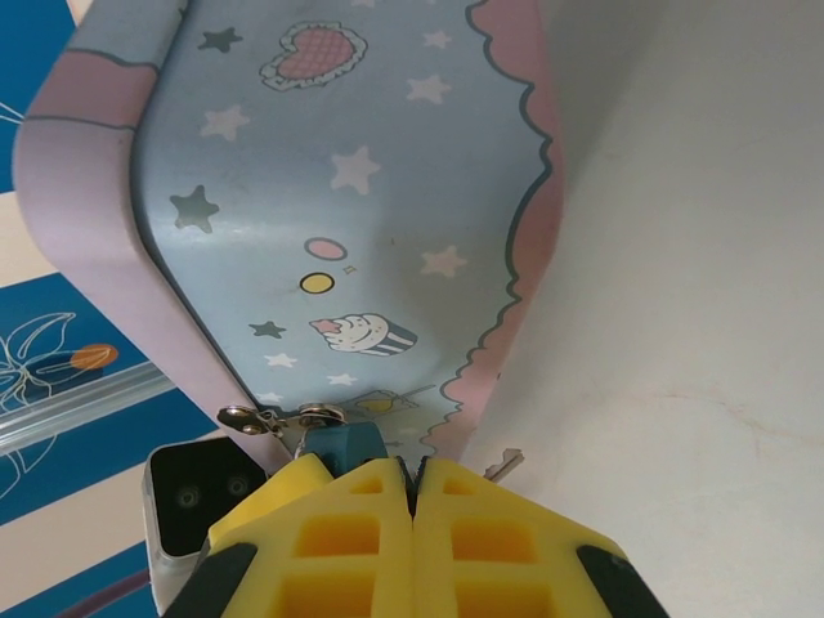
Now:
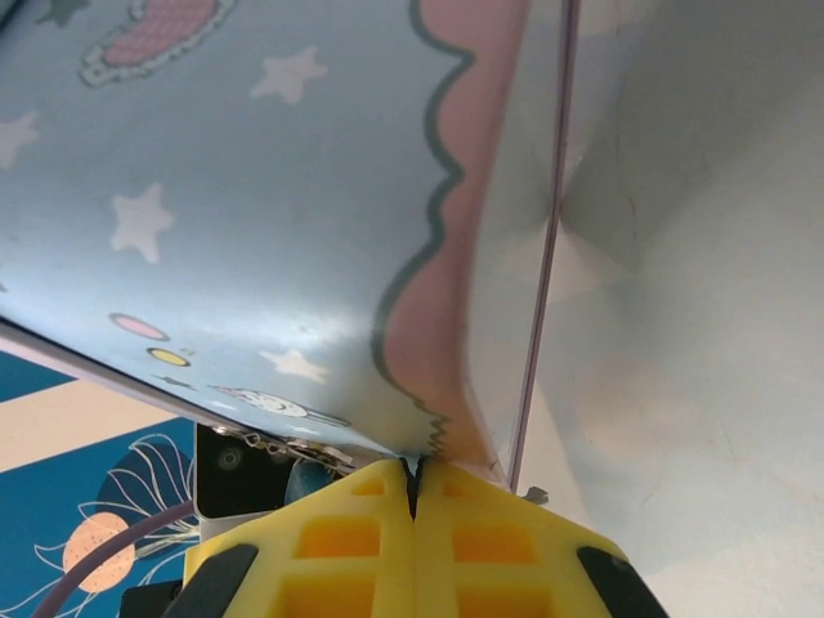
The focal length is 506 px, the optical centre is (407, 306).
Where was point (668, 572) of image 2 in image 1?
hidden
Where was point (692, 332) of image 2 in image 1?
[554, 316]
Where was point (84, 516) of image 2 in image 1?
out of view
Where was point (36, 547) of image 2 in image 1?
out of view
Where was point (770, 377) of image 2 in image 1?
[608, 322]
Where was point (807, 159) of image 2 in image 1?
[590, 173]
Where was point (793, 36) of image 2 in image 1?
[565, 110]
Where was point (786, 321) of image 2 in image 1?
[606, 278]
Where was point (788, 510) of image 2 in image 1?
[643, 418]
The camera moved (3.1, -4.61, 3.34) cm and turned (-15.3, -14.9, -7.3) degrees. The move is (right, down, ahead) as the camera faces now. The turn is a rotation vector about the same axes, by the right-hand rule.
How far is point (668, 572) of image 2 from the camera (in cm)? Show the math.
Same point in image 1: hidden, so can't triangulate
Depth ≈ 21.7 cm
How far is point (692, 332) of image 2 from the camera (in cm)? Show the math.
Same point in image 1: (554, 316)
Lens distortion: small
With the camera's turn undone = (554, 316) rotated by (15.3, 14.9, 7.3) degrees = (726, 202)
Shift in y = 202 - 332 = -130 px
Pixels from centre = 202 - 306 = -104 px
Depth = (focal length × move down - pixels from centre × move ahead) / shift = (506 × (-4.61) - (-104) × 3.34) / (-130) = (-2332.66 - (-347.36)) / (-130) = -1985.3 / (-130) = 15.3 cm
